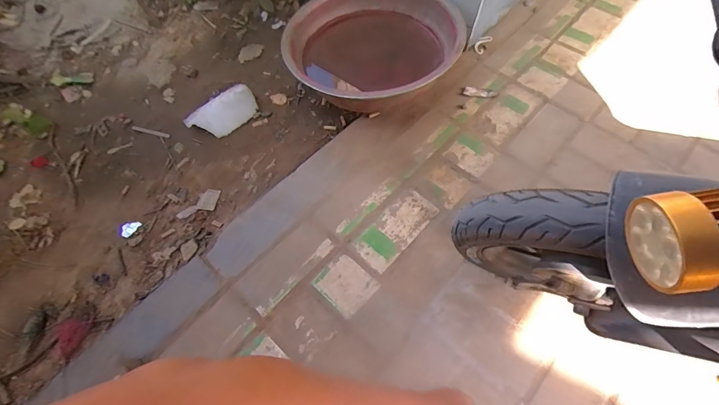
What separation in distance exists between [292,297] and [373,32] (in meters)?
0.688

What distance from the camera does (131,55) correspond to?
1083mm

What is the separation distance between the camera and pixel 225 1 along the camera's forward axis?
3.409 feet

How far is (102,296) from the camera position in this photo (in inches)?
27.35

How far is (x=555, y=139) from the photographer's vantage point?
77.8cm

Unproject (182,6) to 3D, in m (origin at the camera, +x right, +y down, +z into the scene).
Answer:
(-0.513, -0.570, 1.032)

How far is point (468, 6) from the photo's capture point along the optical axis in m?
0.818

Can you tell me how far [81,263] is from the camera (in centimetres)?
71.9

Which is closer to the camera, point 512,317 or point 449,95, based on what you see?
point 512,317

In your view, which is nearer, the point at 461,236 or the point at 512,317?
the point at 461,236

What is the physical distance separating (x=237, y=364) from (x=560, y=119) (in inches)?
32.68

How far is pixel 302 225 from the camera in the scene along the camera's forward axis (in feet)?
2.309

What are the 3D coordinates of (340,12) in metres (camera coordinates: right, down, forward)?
(-0.047, -0.478, 0.887)

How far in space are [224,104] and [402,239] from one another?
0.549 meters

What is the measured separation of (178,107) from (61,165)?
0.296m

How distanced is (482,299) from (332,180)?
376mm

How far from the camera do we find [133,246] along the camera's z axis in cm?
74.4

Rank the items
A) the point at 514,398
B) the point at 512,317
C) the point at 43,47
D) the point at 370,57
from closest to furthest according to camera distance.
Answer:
the point at 514,398
the point at 512,317
the point at 370,57
the point at 43,47

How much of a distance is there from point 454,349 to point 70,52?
1.450m

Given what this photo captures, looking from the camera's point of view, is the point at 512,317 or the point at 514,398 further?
the point at 512,317

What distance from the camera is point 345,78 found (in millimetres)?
923

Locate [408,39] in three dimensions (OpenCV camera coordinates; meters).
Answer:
(0.128, -0.429, 0.925)

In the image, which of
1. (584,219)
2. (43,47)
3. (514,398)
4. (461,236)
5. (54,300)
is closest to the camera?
(584,219)
